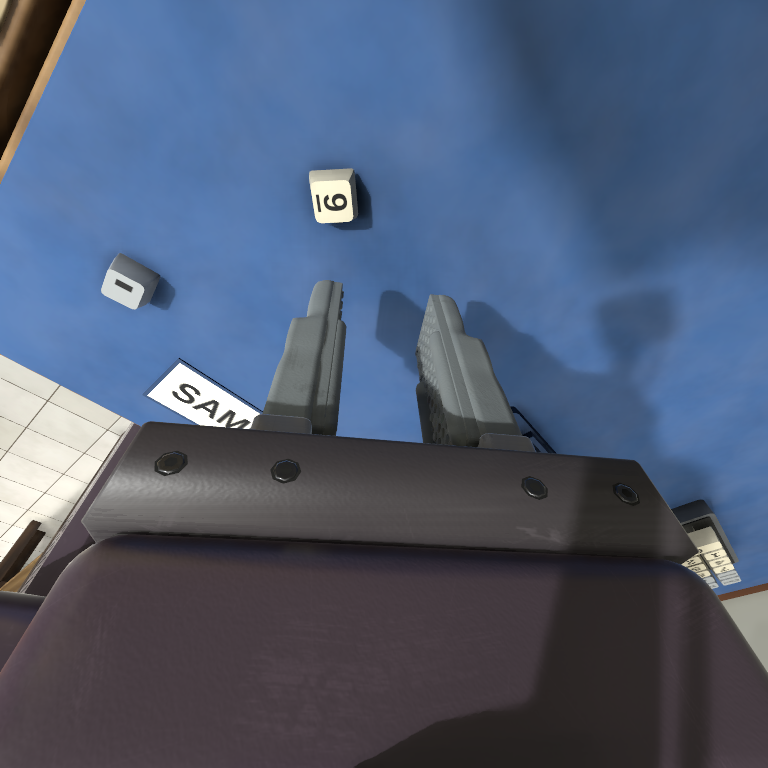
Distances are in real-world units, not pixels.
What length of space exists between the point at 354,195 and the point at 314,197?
0.053 ft

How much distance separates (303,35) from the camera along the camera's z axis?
122 millimetres

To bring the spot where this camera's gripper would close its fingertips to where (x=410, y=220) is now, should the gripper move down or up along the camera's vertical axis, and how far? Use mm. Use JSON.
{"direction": "up", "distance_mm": 44}

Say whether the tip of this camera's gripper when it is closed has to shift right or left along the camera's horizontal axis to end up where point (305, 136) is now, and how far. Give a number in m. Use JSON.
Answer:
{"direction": "left", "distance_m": 0.028}

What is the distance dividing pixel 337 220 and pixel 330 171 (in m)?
0.018

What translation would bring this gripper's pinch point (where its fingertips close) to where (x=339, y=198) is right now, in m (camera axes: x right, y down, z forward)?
(-0.016, -0.045, -0.008)

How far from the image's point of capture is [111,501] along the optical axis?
0.174 ft

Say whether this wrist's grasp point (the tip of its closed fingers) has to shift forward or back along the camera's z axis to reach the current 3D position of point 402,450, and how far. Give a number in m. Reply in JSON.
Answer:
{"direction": "back", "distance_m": 0.083}

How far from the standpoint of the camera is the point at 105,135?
0.453 feet

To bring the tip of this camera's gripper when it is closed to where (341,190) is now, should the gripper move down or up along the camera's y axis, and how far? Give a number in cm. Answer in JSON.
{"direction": "up", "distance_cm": 4.7}

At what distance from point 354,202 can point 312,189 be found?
0.017 meters

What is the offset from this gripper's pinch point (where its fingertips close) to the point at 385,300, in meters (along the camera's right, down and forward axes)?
(0.002, -0.015, 0.034)

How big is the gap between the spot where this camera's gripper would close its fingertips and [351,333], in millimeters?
49

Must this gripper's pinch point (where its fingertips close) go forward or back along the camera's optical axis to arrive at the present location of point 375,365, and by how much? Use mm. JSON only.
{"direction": "forward", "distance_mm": 61}

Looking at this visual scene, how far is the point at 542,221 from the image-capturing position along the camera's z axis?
0.534ft

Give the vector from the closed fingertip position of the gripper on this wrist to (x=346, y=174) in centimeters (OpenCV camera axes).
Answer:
(-1.3, -5.4, -0.9)

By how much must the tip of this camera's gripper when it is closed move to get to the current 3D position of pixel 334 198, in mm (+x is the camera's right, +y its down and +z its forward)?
(-18, -45, -8)

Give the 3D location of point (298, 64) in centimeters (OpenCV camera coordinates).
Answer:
(-2.9, -10.8, 12.7)

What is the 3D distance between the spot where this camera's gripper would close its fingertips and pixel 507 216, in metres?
0.072

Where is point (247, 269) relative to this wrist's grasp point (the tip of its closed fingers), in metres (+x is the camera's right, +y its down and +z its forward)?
(-0.062, -0.027, 0.022)
